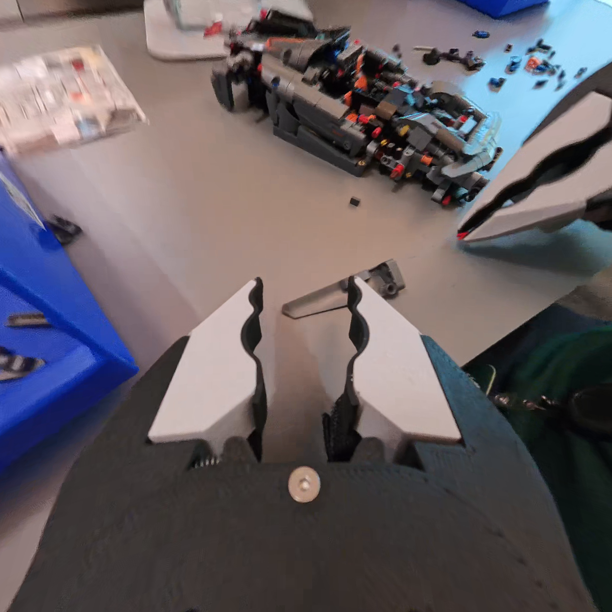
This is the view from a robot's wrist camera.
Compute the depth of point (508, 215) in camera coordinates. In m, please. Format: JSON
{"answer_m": 0.175}
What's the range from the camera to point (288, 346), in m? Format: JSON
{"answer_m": 0.168}
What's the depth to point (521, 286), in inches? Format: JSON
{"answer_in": 7.9}
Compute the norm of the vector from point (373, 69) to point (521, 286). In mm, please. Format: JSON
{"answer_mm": 248}
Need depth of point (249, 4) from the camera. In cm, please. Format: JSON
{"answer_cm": 36.9}
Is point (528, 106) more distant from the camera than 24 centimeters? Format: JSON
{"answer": true}
